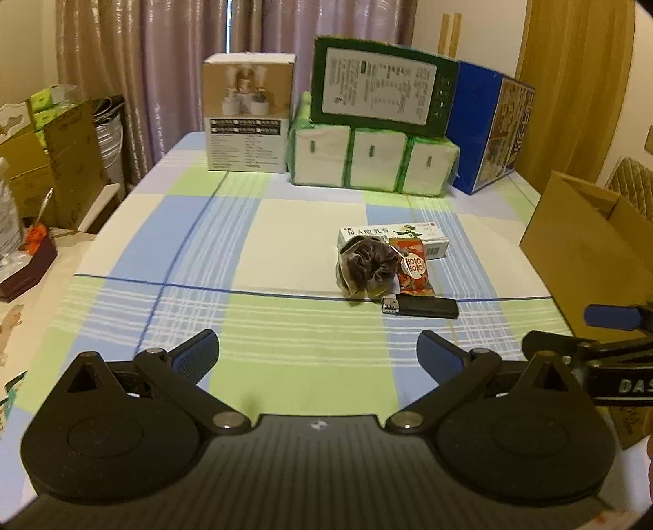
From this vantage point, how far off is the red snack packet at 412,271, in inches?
11.8
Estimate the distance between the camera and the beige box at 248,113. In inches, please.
15.8
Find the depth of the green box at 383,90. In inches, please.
14.1
